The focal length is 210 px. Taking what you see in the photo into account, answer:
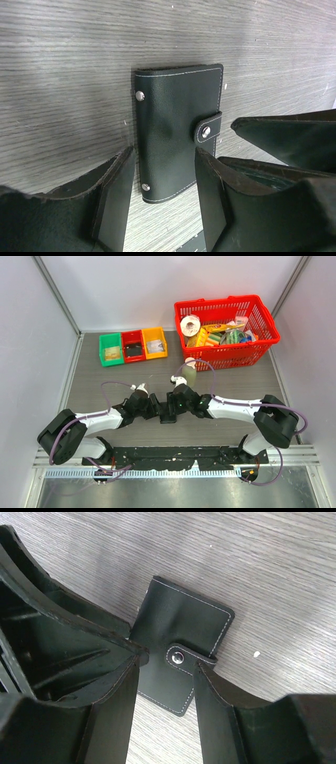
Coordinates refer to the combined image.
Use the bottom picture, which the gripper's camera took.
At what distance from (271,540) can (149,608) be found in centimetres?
11.0

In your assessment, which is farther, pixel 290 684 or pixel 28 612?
pixel 290 684

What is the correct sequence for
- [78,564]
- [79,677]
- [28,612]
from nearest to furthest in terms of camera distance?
[28,612] < [79,677] < [78,564]

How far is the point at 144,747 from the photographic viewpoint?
0.736 feet

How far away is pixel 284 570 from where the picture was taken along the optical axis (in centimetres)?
15.1

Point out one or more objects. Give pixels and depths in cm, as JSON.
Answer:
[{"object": "card holder", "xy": [181, 617], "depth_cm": 17.7}]

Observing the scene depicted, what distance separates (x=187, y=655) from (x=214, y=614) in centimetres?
4.1

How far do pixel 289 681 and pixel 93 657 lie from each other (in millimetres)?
150

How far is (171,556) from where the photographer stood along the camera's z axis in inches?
7.04

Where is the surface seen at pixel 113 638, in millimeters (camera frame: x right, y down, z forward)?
(-37, 1, 137)

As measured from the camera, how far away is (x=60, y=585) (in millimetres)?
160

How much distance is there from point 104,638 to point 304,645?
14.6cm

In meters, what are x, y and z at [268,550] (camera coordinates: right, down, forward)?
(0.075, -0.065, 0.152)

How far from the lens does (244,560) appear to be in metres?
0.159

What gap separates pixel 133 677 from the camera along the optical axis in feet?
0.419

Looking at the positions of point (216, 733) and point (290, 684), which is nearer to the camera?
point (216, 733)

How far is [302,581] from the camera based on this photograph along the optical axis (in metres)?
0.148

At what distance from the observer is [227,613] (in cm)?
16.7
